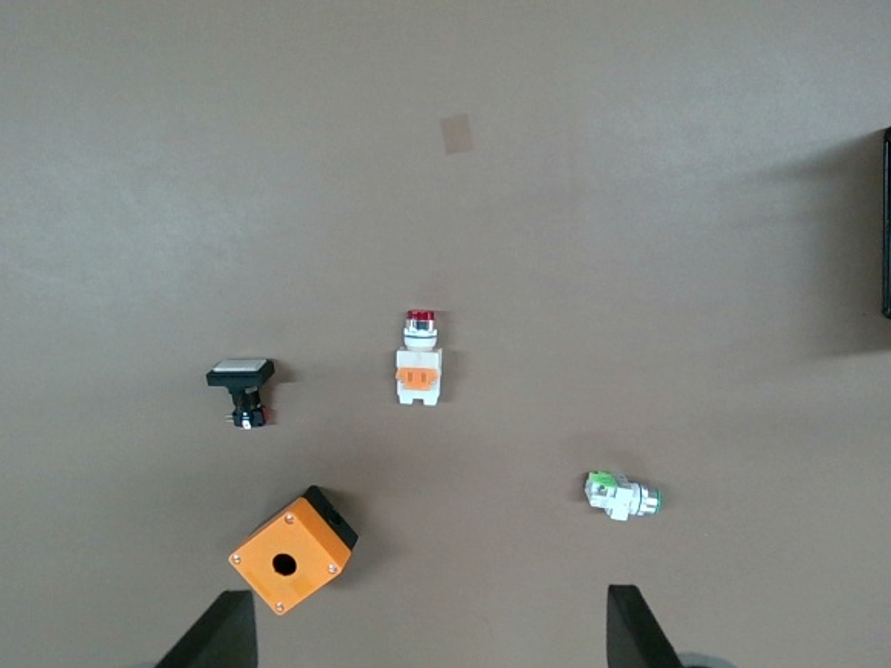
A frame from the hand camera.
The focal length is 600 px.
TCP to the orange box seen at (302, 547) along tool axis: 34.5cm
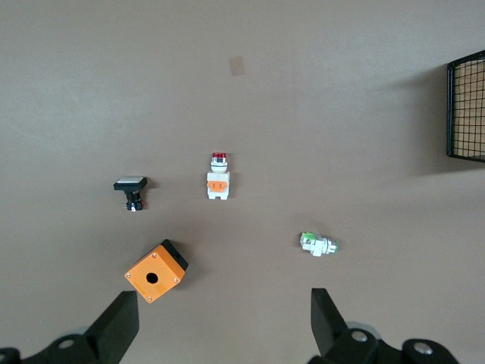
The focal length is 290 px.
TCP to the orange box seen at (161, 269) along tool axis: 34.5cm
